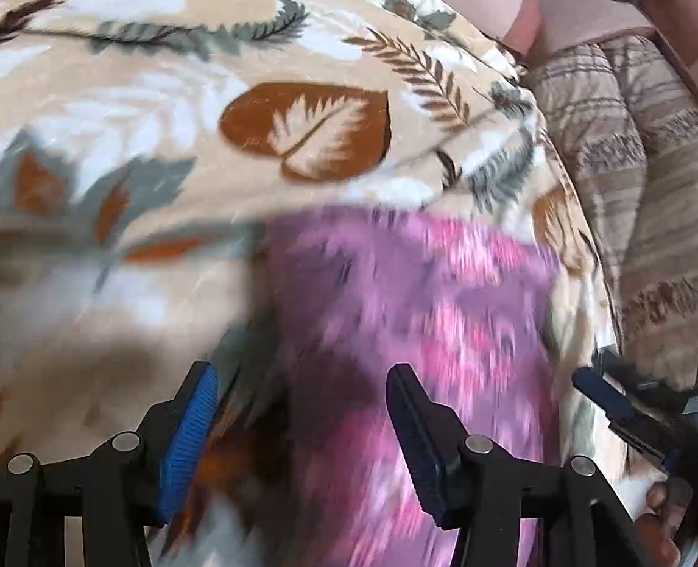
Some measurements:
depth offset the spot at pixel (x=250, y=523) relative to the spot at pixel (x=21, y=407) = 42 millimeters.
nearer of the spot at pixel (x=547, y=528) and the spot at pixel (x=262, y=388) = The spot at pixel (x=547, y=528).
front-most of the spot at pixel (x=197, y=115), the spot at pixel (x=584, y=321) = The spot at pixel (x=197, y=115).
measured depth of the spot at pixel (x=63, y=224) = 141 millimeters.
